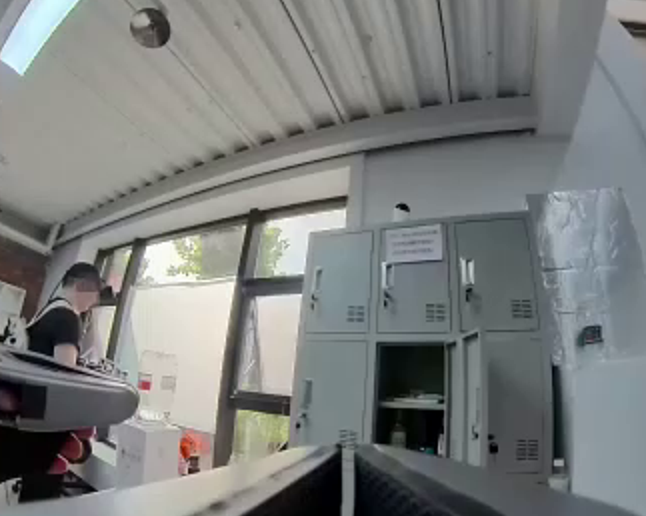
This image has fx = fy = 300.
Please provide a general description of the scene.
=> The scene shows an indoor room with a corrugated white ceiling, large dark-framed windows and a bank of grey metal lockers, one of which is open. A person in a dark top stands at the left, near a water dispenser. A sheet of shiny, silvery material is on the wall at the right.
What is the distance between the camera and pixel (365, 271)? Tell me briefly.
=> The photo places pixel (365, 271) at a depth of 3.8 ft.
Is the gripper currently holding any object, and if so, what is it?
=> No object is visibly held by the gripper.
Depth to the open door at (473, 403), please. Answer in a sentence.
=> Measured from the camera, the open door at (473, 403) is 2.2 ft away.
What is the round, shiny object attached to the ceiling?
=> It appears to be a dome-shaped, reflective fixture resembling a convex mirror.
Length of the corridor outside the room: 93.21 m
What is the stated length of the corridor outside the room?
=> 93.21 m
